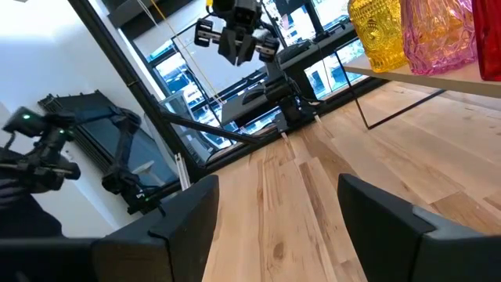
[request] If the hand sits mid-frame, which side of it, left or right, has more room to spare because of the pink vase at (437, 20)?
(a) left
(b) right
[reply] a
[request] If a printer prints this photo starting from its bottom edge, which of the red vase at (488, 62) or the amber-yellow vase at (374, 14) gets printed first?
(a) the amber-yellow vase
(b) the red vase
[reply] b
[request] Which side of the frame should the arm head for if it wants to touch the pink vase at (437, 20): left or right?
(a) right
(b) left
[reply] a
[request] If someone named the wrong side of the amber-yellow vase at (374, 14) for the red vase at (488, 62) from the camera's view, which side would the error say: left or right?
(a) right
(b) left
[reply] b
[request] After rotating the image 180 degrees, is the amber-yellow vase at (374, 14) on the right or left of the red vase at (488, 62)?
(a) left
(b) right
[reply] b
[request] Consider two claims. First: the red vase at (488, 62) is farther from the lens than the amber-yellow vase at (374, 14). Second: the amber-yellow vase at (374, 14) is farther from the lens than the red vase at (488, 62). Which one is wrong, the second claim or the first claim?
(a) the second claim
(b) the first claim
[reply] b
